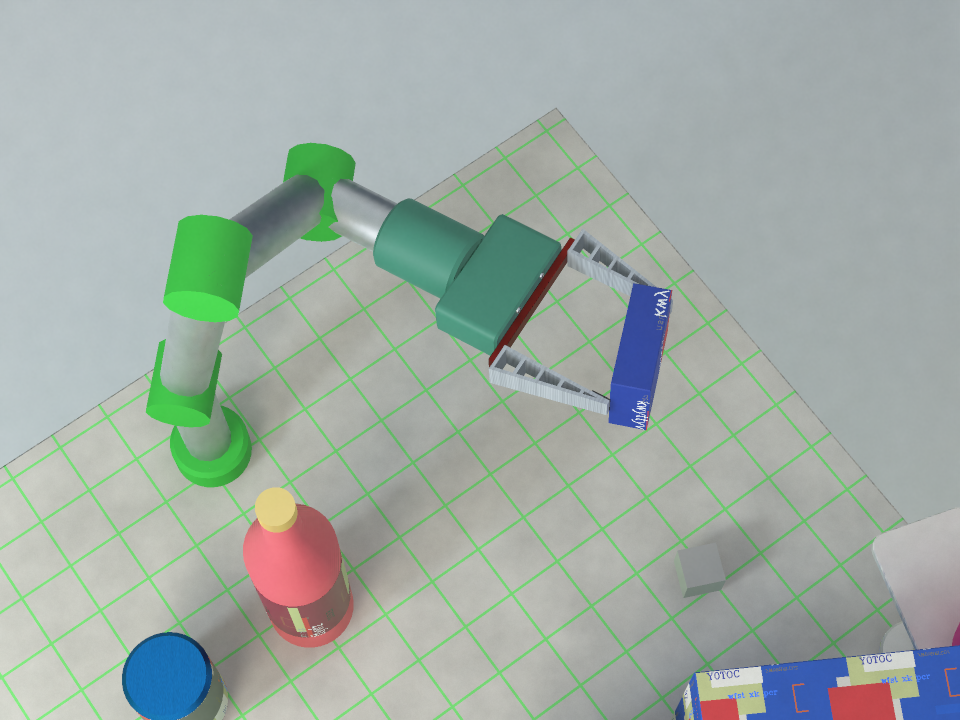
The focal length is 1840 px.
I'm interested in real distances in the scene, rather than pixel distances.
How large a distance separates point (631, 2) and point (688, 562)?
1415 mm

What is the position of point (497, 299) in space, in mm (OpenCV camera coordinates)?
(13, -45, 1366)

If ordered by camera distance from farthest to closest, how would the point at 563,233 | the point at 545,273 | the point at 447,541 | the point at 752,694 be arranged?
1. the point at 563,233
2. the point at 447,541
3. the point at 545,273
4. the point at 752,694

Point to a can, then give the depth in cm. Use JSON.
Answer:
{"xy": [173, 680], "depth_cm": 150.8}

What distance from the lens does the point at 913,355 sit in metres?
2.618

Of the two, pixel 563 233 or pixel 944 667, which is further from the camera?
pixel 563 233

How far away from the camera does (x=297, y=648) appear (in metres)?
1.629

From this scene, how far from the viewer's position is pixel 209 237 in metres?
1.281

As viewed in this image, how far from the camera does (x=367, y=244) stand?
141.1 centimetres

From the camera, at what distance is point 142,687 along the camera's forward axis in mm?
1506

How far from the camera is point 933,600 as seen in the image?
147.2cm

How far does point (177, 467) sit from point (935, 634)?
2.260ft

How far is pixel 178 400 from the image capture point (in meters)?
1.496

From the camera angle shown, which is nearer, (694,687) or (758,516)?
(694,687)

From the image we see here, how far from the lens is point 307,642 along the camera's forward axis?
161.1 cm

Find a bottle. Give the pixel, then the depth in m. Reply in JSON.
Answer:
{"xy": [298, 570], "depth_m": 1.437}

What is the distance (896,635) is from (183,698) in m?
0.621

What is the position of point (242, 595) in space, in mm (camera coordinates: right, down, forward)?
(-212, 210, 1647)

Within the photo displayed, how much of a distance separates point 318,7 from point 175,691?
5.105ft
